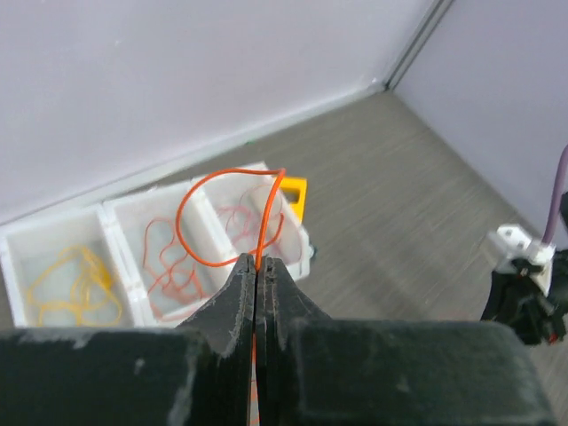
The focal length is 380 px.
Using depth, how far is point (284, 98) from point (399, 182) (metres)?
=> Just about 0.29 m.
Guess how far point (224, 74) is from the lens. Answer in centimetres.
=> About 58 cm.
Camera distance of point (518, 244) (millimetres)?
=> Looks like 406 mm.
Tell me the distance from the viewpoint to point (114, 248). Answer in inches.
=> Its depth is about 18 in.
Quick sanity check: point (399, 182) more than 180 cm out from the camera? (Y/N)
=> N.
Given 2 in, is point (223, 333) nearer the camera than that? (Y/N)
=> N.
